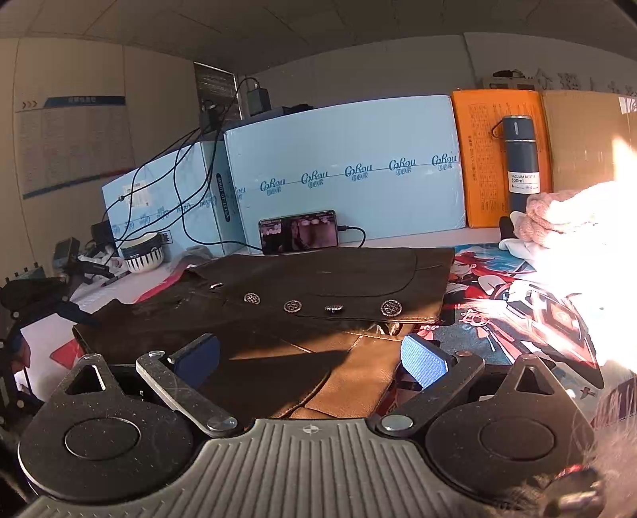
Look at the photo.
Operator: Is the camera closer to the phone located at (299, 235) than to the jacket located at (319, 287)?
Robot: No.
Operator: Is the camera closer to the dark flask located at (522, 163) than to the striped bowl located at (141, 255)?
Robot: Yes.
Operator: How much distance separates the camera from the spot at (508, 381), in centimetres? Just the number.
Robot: 6.3
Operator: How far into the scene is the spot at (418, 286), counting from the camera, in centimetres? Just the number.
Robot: 31.1
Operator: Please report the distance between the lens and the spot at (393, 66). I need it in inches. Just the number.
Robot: 126.4
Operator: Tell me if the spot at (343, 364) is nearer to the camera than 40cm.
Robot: Yes.
